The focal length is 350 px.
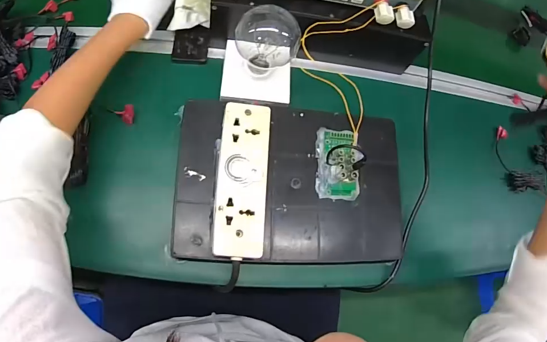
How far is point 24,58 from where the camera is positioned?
408 millimetres

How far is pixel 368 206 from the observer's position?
1.390 feet

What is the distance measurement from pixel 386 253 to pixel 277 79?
262mm

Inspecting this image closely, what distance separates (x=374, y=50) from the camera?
492 mm

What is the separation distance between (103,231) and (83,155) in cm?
10.6

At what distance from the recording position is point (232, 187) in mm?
363

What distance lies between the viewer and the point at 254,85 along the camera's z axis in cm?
43.0

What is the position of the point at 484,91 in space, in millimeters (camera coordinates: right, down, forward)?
(385, -139, 545)

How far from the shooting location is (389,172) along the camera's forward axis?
0.44 m

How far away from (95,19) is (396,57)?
1.554 feet

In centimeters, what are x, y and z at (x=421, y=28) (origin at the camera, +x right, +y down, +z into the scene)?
(20.9, -19.8, 43.5)

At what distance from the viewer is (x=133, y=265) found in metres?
0.43

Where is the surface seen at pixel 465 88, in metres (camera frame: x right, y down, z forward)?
(0.334, -0.138, 0.531)

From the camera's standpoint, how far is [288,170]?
0.42 m

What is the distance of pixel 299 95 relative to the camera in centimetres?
44.0
